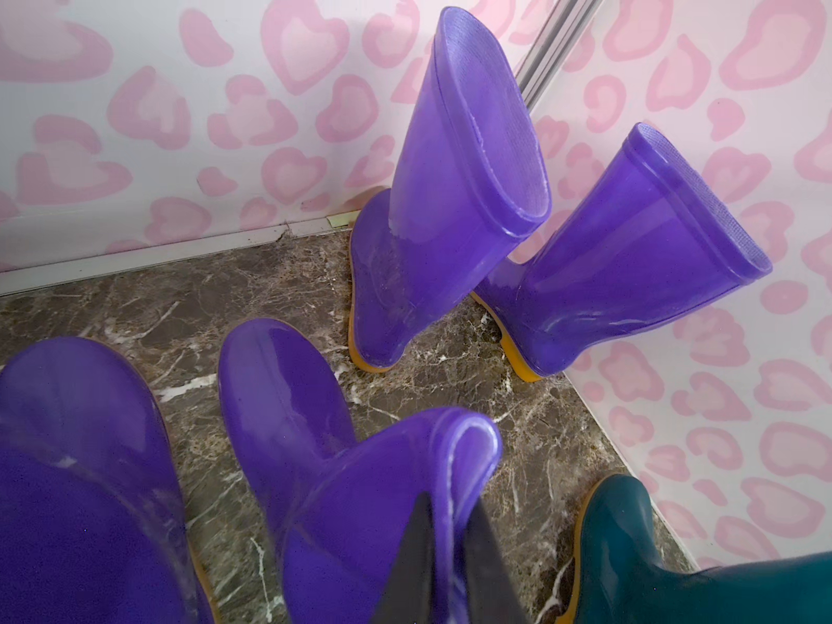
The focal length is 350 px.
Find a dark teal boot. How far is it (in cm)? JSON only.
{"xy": [734, 590], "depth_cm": 24.7}
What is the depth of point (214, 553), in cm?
25.9
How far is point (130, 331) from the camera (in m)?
0.302
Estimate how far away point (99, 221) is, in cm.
31.2
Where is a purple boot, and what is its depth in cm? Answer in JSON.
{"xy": [651, 250], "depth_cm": 30.9}
